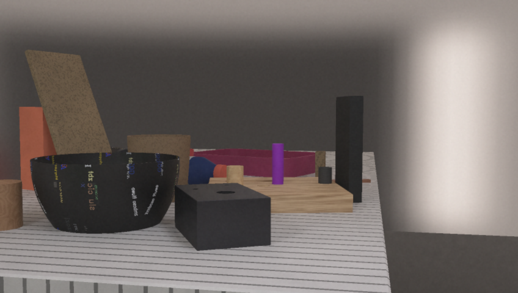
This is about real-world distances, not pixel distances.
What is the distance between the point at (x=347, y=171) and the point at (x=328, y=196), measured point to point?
approximately 97 millimeters
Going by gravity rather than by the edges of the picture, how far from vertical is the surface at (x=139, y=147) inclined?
approximately 3°
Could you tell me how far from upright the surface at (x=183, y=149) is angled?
approximately 4°
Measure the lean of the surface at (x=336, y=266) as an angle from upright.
approximately 90°
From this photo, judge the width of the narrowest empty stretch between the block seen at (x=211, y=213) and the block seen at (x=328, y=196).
approximately 59 millimeters
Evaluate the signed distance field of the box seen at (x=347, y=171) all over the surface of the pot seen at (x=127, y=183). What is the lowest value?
approximately 257 millimeters
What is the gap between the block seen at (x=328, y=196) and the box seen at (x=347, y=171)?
approximately 5 millimeters
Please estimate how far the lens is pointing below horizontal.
approximately 4°
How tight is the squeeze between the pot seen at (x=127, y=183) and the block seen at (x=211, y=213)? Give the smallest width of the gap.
approximately 3 millimeters
